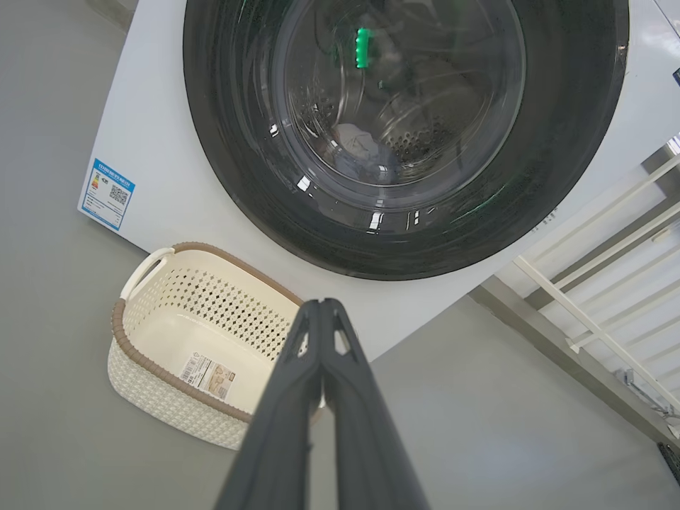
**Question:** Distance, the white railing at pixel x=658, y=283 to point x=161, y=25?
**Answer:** Around 2.012 m, point to point.

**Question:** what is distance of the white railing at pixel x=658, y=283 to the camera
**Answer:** Looks like 1.521 m.

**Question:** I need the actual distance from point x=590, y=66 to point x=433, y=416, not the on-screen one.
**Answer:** They're about 0.750 m apart.

